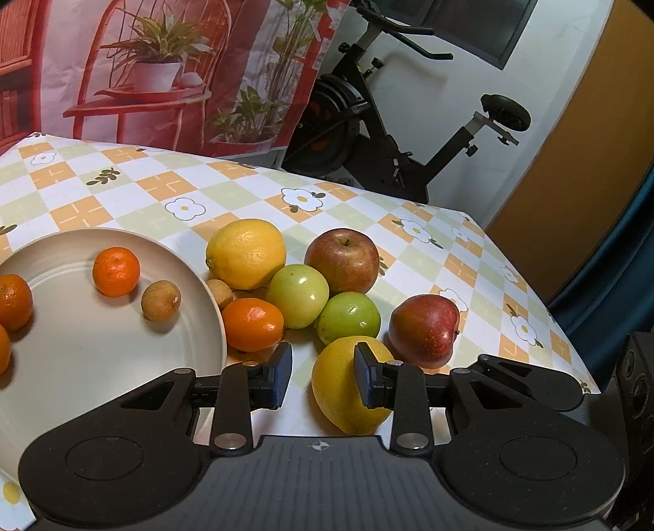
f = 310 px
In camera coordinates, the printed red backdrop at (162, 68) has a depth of 58.4 centimetres.
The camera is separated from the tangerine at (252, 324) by 18.9 centimetres.
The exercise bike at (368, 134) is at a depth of 122.1 centimetres.
